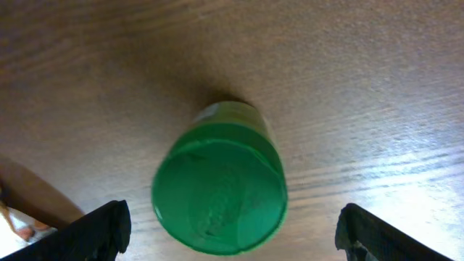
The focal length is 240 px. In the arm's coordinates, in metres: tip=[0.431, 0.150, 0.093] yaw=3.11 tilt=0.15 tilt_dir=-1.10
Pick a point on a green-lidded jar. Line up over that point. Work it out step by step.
Green-lidded jar: pixel (220, 188)
Going straight down, the gripper lands at: (232, 194)
Gap right in the image ≈ -0.006 m
Gap up in the image ≈ 0.003 m
Image right, in the arm's axes = (cos(yaw), sin(yaw)) = (cos(3.11), sin(3.11)) = (-1.000, 0.032)
Image up, in the arm's axes = (-sin(yaw), cos(yaw)) = (-0.032, -1.000)
Move = gap right × image right + gap up × image up = -0.006 × (-1.000, 0.032) + 0.003 × (-0.032, -1.000) = (0.006, -0.003) m
Target = tip + move = (0.431, 0.150) + (0.006, -0.003) = (0.437, 0.147) m
Distance to move = √(0.006² + (-0.003)²) = 0.007 m
Already lined up (within 0.02 m)? 0.007 < 0.02, so yes
